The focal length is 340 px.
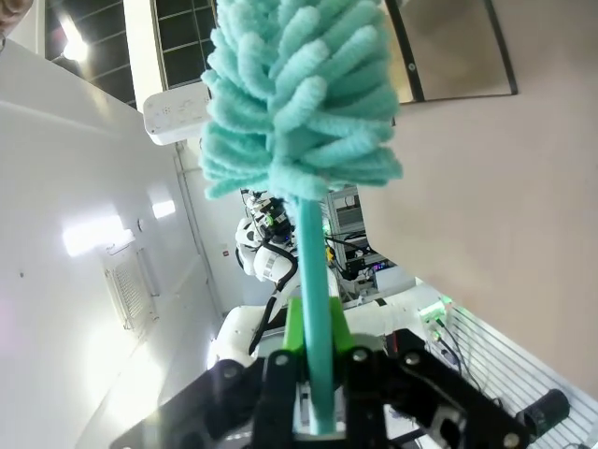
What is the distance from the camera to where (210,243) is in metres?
5.908

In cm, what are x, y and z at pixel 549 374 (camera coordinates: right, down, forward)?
(51.5, 29.4, 50.9)

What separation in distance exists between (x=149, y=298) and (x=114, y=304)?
2.540 feet

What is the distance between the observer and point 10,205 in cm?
143.7

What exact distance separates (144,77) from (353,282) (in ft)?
14.473

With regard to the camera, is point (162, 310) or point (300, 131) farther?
point (162, 310)

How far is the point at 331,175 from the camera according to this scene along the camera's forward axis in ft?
0.370

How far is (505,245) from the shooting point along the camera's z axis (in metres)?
0.441

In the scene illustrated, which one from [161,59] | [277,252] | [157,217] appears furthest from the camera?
[161,59]

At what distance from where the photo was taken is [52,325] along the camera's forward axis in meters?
1.609

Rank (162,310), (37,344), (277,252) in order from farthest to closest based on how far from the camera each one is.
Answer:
(162,310)
(37,344)
(277,252)

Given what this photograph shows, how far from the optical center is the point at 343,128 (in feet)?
0.339

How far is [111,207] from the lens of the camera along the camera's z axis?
2833 mm

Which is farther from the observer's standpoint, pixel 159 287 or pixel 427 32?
pixel 159 287

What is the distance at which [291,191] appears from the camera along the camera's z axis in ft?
0.360

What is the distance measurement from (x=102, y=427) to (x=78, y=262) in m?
1.190

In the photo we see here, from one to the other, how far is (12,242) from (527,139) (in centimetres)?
219.9

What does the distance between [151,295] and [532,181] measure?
3598 millimetres

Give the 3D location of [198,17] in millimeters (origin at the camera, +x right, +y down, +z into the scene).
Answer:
(-1663, -3528, 4587)

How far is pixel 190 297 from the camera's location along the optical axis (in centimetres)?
462.8

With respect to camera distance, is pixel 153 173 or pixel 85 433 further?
pixel 153 173

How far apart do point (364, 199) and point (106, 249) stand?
2431 mm

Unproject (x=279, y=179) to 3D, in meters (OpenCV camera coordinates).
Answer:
(-0.006, -0.017, 0.110)
